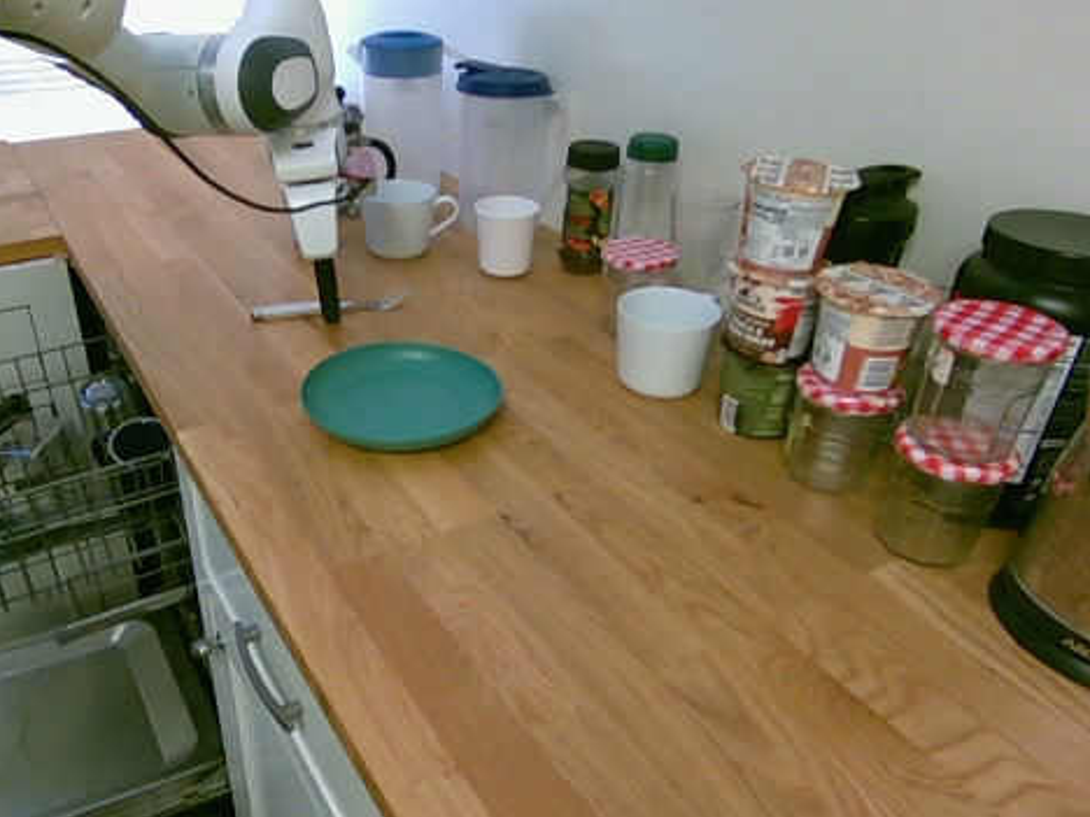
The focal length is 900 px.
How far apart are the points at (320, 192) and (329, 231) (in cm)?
4.0
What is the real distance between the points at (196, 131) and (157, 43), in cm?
8.6
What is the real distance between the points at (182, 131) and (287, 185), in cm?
11.2
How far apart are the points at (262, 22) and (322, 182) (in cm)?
15.6
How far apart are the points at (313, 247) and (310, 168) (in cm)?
7.8
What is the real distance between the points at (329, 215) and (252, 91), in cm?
14.4
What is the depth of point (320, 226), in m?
0.92
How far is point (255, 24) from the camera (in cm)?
83.1
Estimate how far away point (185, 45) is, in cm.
83.9
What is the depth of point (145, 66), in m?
0.84
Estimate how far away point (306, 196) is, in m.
0.91
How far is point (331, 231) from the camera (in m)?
0.92
